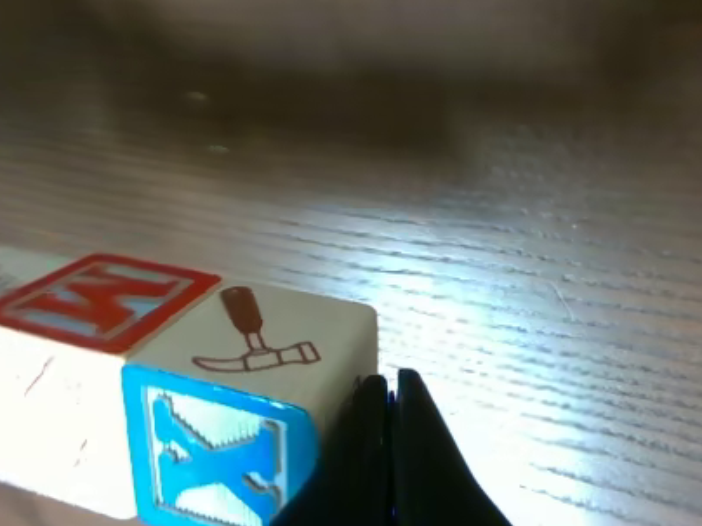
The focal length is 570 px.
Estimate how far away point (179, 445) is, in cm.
7.7
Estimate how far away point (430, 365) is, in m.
0.167
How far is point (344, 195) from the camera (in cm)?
16.5
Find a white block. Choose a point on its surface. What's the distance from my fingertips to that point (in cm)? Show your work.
Where the fingertips would meet: pixel (374, 419), depth ≈ 9.5 cm
White block: pixel (238, 381), depth ≈ 7.5 cm
Ahead = object depth - fingertip depth = 7.5 - 9.5 = -2.0 cm
Right of the fingertips ≈ -1.8 cm
Down from the fingertips ≈ -1.2 cm
Straight-line distance = √(ahead² + right² + down²) = √((-2.0)² + (-1.8)² + (-1.2)²) = 2.9 cm
